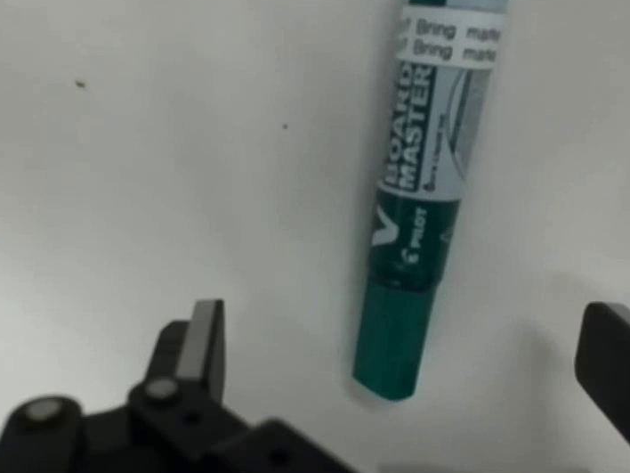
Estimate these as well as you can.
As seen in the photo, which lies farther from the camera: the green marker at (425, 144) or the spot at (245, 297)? The more distant is the spot at (245, 297).
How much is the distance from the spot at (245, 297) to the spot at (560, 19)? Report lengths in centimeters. I get 10.9 cm.
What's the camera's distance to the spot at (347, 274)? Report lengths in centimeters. That's 18.3 cm.
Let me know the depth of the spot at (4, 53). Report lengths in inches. Approximately 6.6 in.
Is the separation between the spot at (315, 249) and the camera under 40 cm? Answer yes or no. yes
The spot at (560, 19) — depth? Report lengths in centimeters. Close to 16.5 cm.
